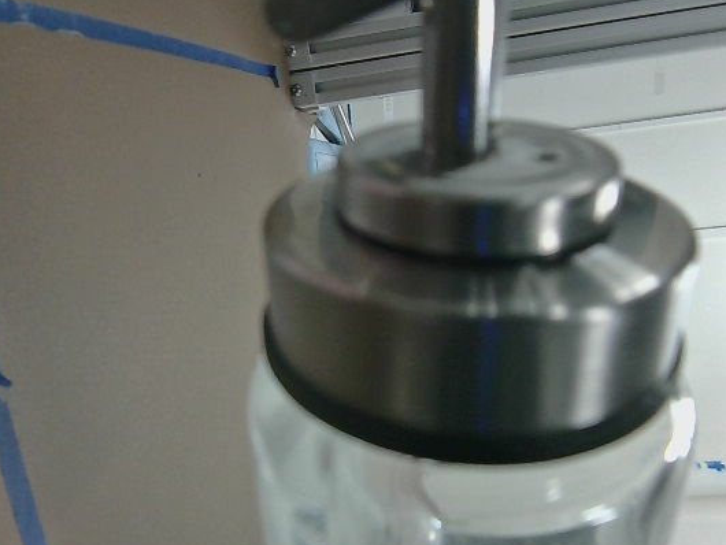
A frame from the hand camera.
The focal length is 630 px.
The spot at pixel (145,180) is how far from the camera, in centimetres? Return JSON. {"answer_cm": 32.7}
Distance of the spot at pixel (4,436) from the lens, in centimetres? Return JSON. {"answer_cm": 22.4}
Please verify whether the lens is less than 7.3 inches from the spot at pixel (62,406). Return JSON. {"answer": false}
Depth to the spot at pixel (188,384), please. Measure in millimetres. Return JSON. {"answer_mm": 348}
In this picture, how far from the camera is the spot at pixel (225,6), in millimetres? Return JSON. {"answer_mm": 448}
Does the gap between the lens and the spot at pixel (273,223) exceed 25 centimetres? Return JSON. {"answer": true}
